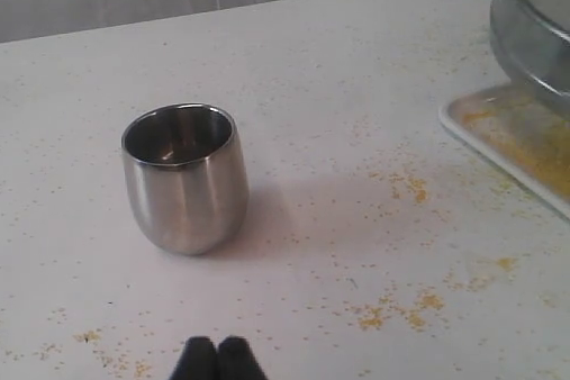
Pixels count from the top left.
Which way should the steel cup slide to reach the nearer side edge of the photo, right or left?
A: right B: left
B
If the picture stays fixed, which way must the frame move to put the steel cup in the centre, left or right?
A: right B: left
B
